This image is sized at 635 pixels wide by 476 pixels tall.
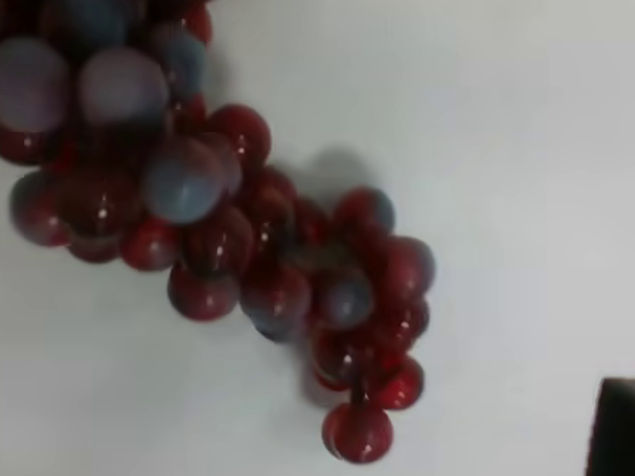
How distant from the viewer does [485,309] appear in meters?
0.285

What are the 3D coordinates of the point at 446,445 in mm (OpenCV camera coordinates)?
(44, 71, 301)

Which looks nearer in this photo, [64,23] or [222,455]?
[64,23]

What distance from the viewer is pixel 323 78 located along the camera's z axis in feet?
0.839

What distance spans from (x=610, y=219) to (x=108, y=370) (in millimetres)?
167

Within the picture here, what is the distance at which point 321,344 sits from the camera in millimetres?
253

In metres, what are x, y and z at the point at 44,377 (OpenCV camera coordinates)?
(-0.089, 0.046, 0.282)

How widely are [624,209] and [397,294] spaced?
86 mm

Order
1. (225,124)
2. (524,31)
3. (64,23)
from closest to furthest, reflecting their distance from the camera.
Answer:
(64,23)
(225,124)
(524,31)

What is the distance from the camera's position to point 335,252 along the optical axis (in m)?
0.240

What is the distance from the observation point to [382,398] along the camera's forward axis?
0.261 metres

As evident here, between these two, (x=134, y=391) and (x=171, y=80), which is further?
(x=134, y=391)

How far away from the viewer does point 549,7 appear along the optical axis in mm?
254

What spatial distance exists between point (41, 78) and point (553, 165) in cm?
15.9

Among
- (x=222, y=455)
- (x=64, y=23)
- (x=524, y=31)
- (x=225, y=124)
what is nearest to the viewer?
(x=64, y=23)

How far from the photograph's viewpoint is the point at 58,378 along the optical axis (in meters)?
0.282

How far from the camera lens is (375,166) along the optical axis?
26.6 centimetres

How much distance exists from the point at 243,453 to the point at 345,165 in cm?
10.7

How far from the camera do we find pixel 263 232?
0.217m

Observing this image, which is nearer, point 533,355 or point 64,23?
point 64,23

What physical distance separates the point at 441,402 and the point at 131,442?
10.6 centimetres

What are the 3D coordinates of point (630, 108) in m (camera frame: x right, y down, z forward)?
(0.092, -0.038, 0.266)
